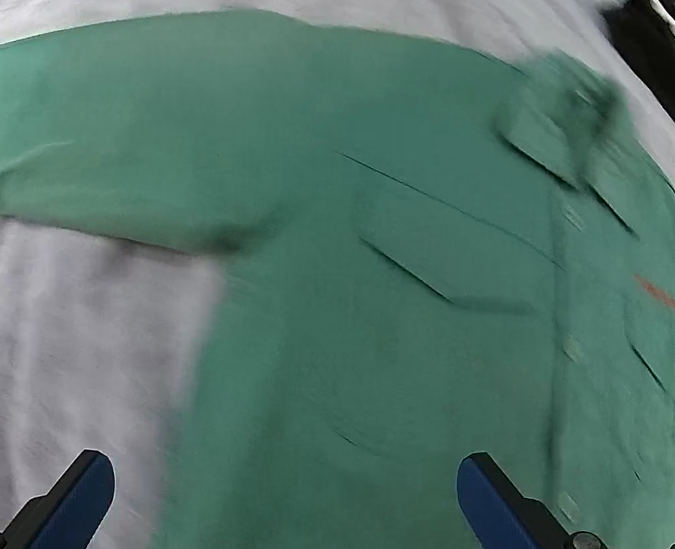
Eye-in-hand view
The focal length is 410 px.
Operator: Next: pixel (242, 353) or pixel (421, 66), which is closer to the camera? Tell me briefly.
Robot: Pixel (242, 353) and pixel (421, 66) differ in depth, and the closer of them is pixel (242, 353).
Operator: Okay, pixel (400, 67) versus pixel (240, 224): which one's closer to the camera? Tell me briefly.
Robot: Of pixel (400, 67) and pixel (240, 224), the one in front from the camera's view is pixel (240, 224).
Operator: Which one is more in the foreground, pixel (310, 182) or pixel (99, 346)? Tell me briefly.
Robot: Checking pixel (310, 182) against pixel (99, 346), the one with less depth is pixel (99, 346).
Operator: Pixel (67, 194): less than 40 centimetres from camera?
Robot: Yes.
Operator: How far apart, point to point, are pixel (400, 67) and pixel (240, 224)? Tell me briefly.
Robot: Measured point to point, pixel (400, 67) and pixel (240, 224) are 19.2 centimetres apart.
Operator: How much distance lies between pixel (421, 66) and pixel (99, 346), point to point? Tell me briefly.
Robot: The direct distance between pixel (421, 66) and pixel (99, 346) works out to 31.8 centimetres.
